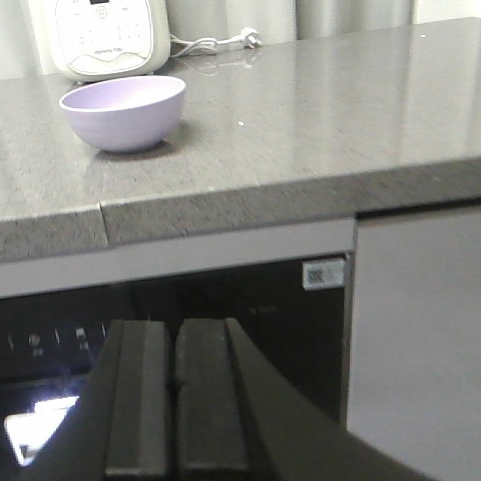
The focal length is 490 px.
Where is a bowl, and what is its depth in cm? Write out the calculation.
Pixel: (127, 114)
Opposite edges: (69, 121), (182, 107)
Size in the image = √((182 - 69)² + (121 - 107)²) = 114 px
Physical size ≈ 11.5 cm
Distance = focal length · physical size / size in the image = 490 · 11.5 / 114 = 49.4 cm
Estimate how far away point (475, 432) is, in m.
0.597
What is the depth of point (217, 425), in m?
0.081
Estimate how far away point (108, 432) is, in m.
0.077
